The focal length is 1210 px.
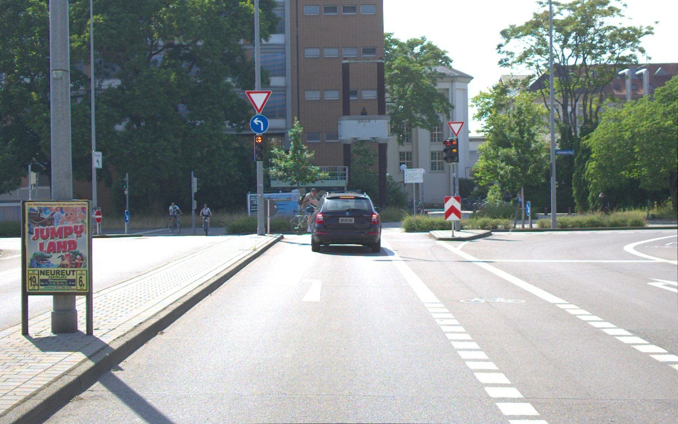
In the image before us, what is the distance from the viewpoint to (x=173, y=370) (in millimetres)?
10128

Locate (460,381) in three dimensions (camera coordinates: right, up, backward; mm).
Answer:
(999, -1397, -9781)

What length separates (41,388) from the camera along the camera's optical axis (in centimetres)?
848

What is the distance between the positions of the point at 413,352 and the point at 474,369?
1.16 m

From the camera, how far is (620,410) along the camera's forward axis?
864cm

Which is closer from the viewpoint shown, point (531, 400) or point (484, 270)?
point (531, 400)

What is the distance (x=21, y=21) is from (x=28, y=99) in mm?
5014

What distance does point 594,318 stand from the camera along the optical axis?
48.4 ft

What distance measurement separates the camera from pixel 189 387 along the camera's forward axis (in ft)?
30.5

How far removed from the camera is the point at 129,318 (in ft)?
42.7

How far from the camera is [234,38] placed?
258ft

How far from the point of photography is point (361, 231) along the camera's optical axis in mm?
29355

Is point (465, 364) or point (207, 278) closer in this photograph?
point (465, 364)

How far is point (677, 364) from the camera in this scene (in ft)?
35.8

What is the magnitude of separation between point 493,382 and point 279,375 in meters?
1.76

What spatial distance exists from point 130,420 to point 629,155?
63.1 metres

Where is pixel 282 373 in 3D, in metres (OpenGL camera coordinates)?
(-0.45, -1.38, -10.14)

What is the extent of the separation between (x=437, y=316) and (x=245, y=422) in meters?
7.12

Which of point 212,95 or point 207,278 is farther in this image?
point 212,95

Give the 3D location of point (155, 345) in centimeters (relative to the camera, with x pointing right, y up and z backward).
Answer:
(-175, -132, -1168)

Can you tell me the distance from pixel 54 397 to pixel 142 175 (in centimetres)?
6895

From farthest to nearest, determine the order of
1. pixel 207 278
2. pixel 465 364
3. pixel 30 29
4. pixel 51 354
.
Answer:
pixel 30 29 > pixel 207 278 > pixel 465 364 > pixel 51 354

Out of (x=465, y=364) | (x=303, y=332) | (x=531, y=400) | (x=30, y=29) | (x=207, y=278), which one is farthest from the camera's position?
(x=30, y=29)
